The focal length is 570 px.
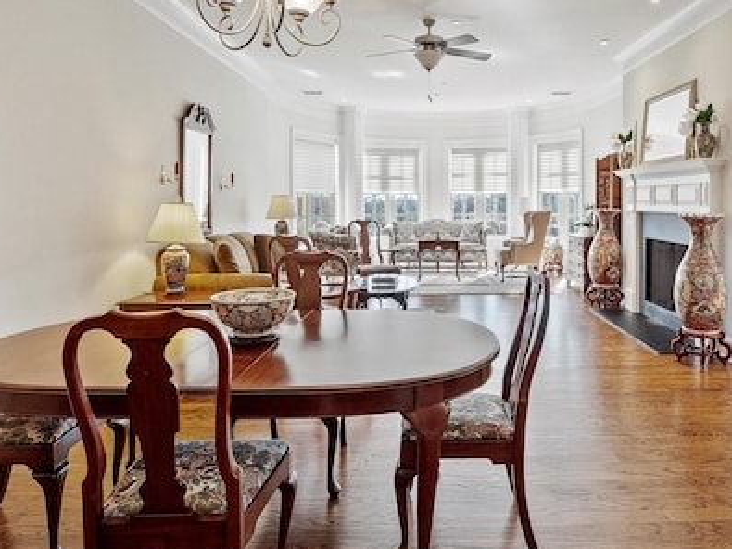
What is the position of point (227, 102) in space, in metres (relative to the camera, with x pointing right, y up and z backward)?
(-1.47, 1.87, -6.31)

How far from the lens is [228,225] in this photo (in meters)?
6.62

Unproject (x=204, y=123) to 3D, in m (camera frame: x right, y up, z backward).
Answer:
(-1.50, 1.45, -5.59)

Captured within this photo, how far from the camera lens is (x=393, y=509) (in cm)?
250

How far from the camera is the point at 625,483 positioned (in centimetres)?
255

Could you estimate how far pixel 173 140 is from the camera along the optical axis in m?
5.07

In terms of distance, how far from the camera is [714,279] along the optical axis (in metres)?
4.12

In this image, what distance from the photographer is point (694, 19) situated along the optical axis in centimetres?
442

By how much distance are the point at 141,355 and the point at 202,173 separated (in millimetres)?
4461

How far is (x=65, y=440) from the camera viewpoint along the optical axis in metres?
2.18

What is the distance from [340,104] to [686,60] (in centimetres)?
610

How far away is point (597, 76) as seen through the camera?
23.1 feet

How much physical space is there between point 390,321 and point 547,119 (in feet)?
26.5

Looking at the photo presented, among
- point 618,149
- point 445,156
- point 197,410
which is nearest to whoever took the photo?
point 197,410

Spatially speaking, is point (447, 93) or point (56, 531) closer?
point (56, 531)

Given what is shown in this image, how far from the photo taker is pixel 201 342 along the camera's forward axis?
88.7 inches

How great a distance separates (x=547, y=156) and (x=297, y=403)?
884 centimetres

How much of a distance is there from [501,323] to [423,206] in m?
4.94

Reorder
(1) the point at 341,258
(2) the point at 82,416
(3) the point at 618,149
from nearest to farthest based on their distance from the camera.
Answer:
(2) the point at 82,416 < (1) the point at 341,258 < (3) the point at 618,149

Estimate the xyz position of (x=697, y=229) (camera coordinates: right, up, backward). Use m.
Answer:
(2.56, 0.35, -4.12)

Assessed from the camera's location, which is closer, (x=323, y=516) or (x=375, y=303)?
(x=323, y=516)

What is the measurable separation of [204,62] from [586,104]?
570 cm

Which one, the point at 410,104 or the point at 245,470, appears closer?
the point at 245,470
